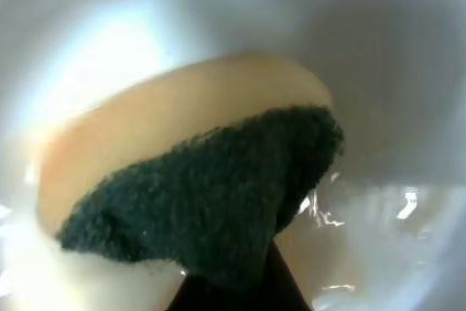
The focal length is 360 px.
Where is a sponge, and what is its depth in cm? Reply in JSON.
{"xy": [181, 172], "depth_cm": 7.9}
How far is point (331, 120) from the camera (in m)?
0.100
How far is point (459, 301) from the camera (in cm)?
14.3
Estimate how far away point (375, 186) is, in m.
0.114
